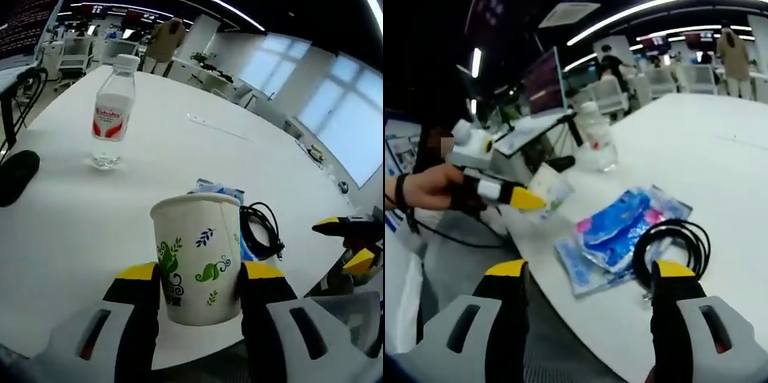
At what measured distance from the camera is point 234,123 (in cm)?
71.5

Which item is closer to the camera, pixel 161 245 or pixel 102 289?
pixel 161 245

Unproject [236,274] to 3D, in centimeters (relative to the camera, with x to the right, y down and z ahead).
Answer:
(2.7, 5.2, 9.2)

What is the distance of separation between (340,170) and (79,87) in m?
2.854

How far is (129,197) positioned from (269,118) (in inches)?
69.83

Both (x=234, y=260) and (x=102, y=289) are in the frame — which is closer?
(x=234, y=260)

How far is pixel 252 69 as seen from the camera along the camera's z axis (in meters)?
3.128

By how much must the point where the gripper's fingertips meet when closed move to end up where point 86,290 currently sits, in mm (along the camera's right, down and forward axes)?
(-118, 56, 6)

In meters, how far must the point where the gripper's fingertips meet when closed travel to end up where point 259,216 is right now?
0.226

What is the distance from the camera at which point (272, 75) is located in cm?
268.4

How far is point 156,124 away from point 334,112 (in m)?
2.847

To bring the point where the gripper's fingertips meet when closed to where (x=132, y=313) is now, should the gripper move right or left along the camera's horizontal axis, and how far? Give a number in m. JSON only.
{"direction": "left", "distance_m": 0.031}

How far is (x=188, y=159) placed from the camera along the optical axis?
0.362 m

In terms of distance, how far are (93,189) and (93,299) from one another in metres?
0.150

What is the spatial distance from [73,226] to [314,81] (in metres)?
3.481

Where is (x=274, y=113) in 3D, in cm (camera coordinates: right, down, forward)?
(88.9, -85.1, 153.8)

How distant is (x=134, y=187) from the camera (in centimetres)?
25.2

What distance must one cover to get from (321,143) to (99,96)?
2.859m

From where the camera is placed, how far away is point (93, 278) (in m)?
0.144

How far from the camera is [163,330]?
136 mm

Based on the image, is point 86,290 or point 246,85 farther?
point 246,85

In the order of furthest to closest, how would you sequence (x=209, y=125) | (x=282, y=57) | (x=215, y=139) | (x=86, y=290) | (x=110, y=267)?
(x=282, y=57)
(x=209, y=125)
(x=215, y=139)
(x=110, y=267)
(x=86, y=290)

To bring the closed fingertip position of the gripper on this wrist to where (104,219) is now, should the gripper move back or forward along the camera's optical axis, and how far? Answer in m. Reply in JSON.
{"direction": "forward", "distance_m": 0.073}

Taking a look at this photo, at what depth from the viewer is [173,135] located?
0.408 metres

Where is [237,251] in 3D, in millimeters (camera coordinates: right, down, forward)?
(28, 37, 97)

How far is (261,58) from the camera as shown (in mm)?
2877

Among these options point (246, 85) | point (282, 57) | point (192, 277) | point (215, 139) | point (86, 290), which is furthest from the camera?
point (282, 57)
